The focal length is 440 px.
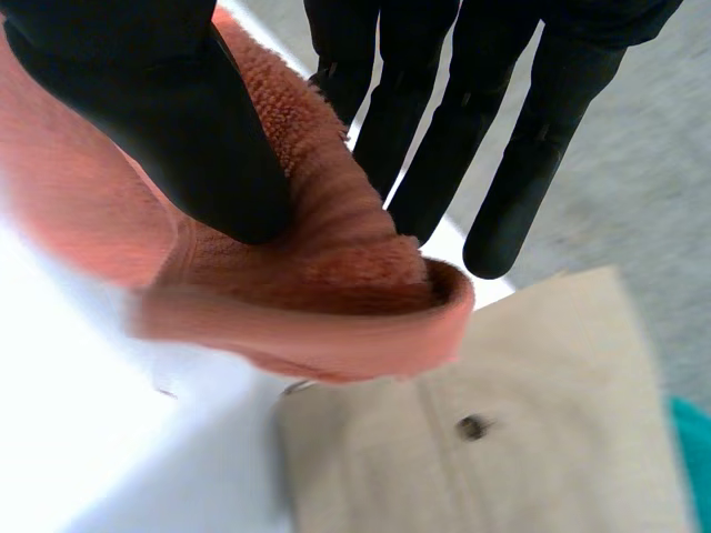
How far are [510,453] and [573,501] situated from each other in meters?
0.037

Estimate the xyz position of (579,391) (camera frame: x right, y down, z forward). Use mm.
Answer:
(136, 77, 259)

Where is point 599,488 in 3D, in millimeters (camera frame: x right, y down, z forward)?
(130, 118, 228)

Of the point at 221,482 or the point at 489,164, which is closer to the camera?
the point at 221,482

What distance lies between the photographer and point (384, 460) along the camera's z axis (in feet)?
0.851

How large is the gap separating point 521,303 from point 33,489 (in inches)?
12.50

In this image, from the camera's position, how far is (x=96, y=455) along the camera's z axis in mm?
253

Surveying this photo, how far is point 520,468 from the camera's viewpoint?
0.782 ft

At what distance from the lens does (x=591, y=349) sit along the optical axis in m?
0.275

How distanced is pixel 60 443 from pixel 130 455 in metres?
0.038

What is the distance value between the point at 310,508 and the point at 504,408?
133 millimetres

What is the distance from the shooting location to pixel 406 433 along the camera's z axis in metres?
0.267

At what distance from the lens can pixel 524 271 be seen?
71.9cm

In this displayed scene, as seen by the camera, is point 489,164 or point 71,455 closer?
point 71,455

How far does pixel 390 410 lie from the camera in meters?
0.281

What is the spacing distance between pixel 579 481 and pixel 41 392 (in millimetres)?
307

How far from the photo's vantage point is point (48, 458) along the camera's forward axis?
9.54 inches

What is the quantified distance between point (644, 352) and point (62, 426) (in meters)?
0.352

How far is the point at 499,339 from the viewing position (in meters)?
0.298

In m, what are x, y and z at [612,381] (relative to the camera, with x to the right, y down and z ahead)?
(0.156, 0.071, 0.260)
